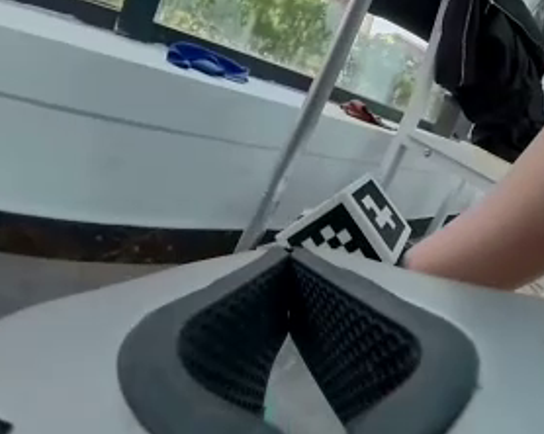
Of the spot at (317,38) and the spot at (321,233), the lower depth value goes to the spot at (321,233).
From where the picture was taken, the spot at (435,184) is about 97.5 cm away.
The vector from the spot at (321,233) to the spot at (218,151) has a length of 35.2 cm.
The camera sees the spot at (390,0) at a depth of 46.9 cm.
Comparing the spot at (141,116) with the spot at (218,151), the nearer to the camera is the spot at (141,116).
